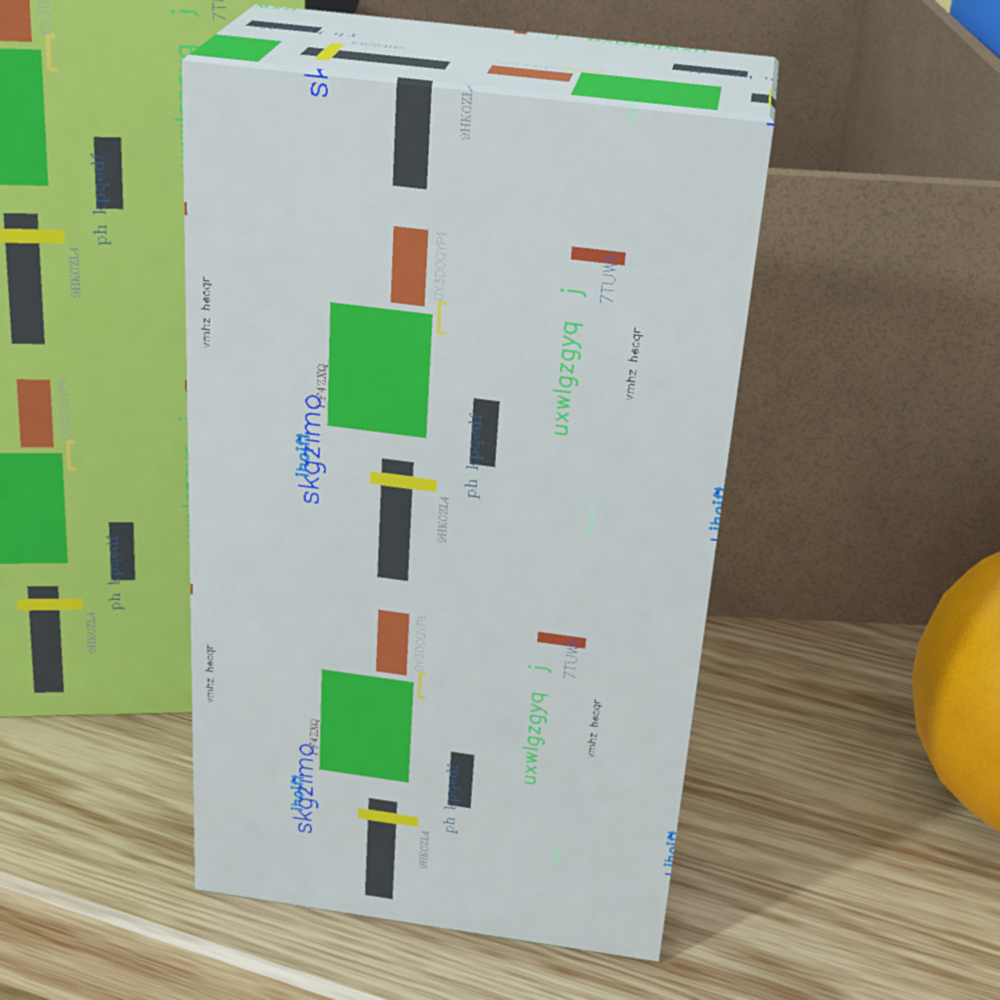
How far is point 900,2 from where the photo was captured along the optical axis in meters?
0.637

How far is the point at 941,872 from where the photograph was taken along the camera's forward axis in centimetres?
38.6

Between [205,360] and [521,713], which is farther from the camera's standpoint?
[521,713]

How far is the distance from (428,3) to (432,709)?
423 mm

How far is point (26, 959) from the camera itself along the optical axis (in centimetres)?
37.2

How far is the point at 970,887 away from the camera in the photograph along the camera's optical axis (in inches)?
15.04

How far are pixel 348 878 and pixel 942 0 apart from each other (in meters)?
1.003

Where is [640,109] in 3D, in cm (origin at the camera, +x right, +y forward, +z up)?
(2.2, 27.9, 6.0)

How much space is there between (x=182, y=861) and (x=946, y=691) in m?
0.163

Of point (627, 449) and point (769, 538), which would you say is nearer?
point (627, 449)

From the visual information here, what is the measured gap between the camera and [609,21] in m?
0.695

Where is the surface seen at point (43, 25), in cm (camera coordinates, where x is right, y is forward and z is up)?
(-8.7, 34.3, 9.0)

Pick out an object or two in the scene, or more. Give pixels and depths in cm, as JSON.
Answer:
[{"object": "box", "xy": [458, 459], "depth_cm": 31.1}]

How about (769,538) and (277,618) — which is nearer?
(277,618)

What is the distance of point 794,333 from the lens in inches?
17.25

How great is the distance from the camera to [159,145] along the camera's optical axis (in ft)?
1.169

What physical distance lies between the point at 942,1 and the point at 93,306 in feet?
3.171

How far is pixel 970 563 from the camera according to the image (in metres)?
0.469
